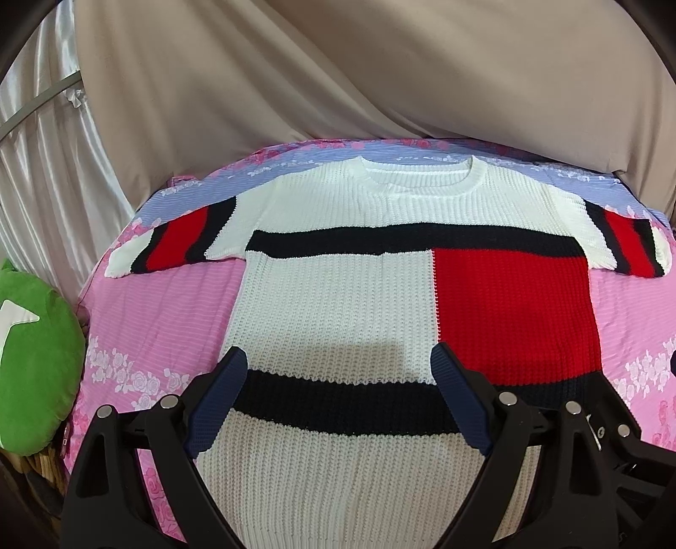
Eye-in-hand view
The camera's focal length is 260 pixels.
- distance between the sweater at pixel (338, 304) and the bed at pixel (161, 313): 26.3 centimeters
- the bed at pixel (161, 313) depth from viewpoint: 31.1 centimeters
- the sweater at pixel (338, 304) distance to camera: 27.0 centimeters
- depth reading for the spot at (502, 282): 25.0 centimeters
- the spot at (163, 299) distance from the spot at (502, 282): 45.7 centimeters
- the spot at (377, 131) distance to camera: 51.5 centimeters
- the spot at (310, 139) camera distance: 57.5 centimeters
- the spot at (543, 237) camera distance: 27.2 centimeters
